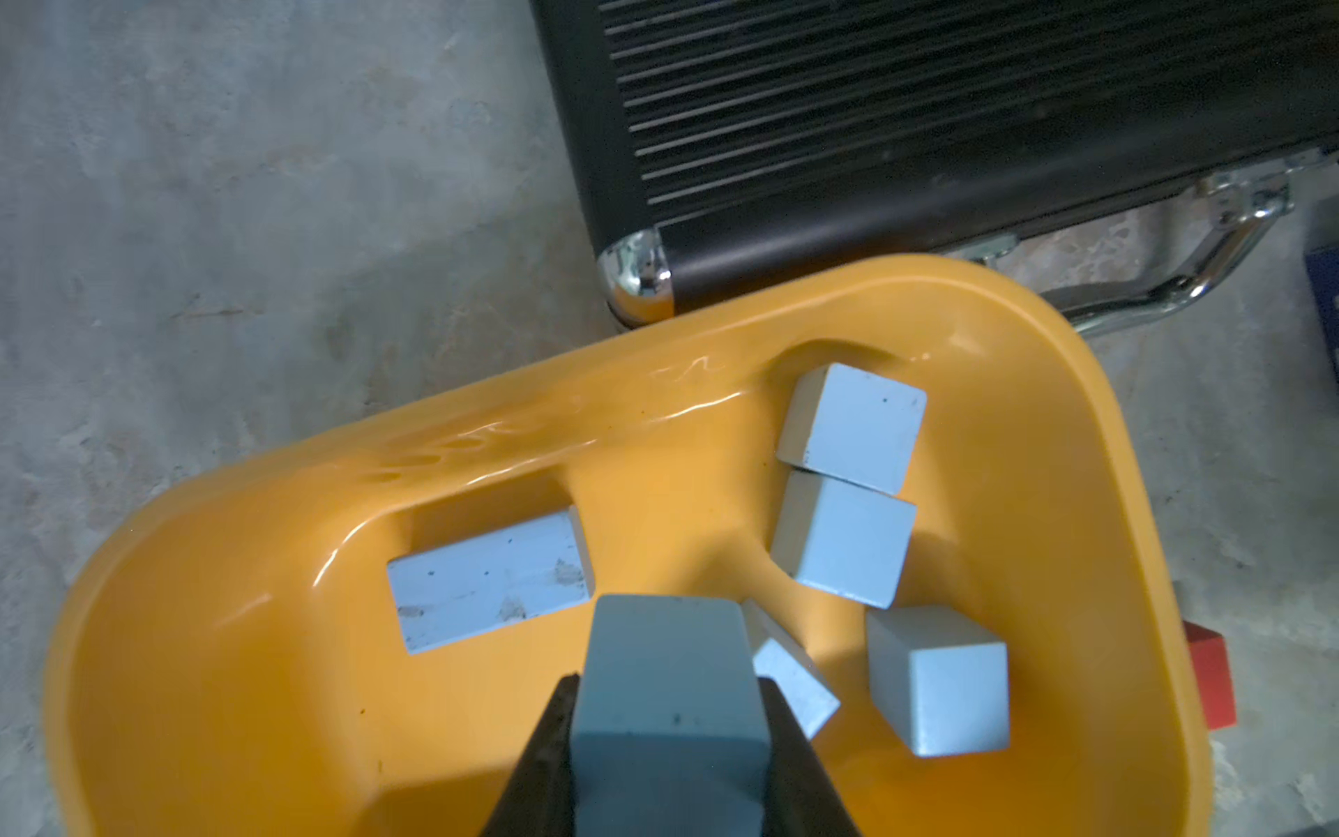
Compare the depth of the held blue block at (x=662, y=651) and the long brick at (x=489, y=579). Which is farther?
long brick
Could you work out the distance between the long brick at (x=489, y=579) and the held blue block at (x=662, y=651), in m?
0.088
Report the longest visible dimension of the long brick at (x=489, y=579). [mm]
60
